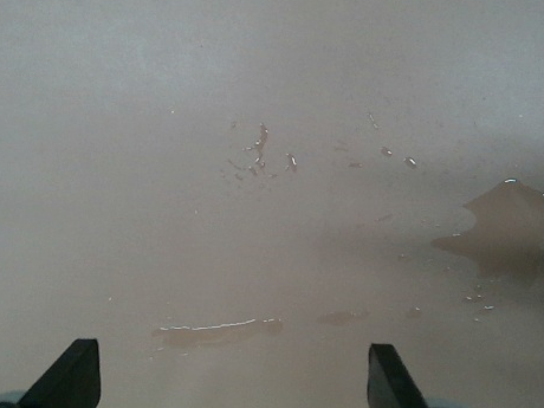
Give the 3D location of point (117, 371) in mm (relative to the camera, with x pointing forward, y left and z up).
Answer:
(685, 232, -252)

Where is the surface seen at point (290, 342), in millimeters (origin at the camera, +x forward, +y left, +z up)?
(666, -26, -200)

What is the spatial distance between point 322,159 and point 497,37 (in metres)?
0.26

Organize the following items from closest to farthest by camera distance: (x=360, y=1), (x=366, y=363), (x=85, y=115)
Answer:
(x=360, y=1) < (x=85, y=115) < (x=366, y=363)

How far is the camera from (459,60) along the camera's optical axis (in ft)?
1.88

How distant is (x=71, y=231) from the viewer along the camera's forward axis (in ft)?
2.10

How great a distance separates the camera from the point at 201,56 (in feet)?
1.91

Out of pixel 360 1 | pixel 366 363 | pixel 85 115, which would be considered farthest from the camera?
pixel 366 363

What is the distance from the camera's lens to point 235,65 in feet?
1.91

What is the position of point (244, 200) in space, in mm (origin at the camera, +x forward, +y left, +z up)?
(622, 38, 5)

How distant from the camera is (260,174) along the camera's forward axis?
0.61m

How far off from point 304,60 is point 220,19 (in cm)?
11.8

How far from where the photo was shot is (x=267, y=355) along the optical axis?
2.205 feet

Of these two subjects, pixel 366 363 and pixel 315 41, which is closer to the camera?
pixel 315 41

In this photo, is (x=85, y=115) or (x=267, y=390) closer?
(x=85, y=115)

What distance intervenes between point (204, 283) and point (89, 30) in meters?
0.37

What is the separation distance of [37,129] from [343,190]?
0.42m

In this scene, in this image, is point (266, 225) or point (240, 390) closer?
point (266, 225)

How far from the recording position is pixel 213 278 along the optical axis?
0.65 m

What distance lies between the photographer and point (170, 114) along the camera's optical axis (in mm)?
599

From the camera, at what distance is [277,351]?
0.67 m

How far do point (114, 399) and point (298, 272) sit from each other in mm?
347

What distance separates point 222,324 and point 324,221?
0.21 meters
